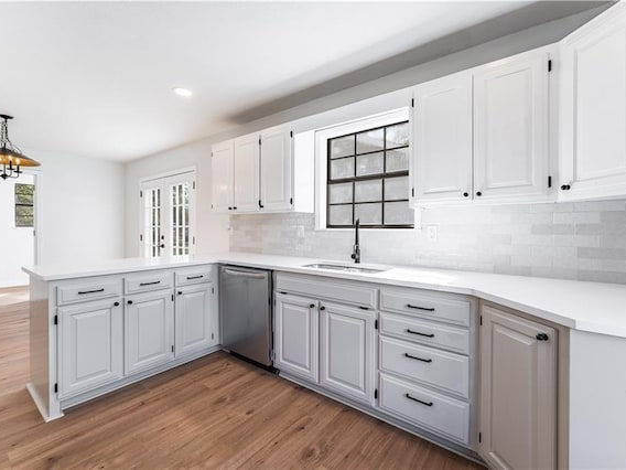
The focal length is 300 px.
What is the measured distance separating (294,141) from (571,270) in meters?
2.28

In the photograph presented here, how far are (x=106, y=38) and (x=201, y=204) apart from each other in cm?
257

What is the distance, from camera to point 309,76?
2.62 m

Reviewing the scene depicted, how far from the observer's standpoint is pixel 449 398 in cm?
169

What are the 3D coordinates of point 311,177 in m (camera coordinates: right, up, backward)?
(-0.02, 0.58, -3.06)

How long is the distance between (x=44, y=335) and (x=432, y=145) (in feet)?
9.32

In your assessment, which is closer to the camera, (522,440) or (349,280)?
(522,440)

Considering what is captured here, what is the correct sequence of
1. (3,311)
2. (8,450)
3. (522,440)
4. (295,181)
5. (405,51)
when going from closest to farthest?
(522,440)
(8,450)
(405,51)
(295,181)
(3,311)

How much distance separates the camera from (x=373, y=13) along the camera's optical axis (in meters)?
1.84

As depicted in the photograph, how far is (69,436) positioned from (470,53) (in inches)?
141

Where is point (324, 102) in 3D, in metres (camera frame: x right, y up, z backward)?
(0.11, 1.30, -2.98)

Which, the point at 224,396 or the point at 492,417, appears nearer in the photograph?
the point at 492,417

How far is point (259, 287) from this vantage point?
259 centimetres

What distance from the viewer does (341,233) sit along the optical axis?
292 centimetres

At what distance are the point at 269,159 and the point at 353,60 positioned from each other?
117cm

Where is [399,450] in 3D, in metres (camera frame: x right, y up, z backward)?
(0.48, -1.21, -1.71)

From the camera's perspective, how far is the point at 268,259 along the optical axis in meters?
2.98

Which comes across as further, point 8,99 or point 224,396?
point 8,99

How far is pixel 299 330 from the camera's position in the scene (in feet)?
7.70

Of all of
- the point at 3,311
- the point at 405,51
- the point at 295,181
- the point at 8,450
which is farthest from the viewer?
the point at 3,311

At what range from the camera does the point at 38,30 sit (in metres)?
1.96

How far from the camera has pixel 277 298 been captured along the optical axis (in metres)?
2.49

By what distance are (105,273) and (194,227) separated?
98.0 inches
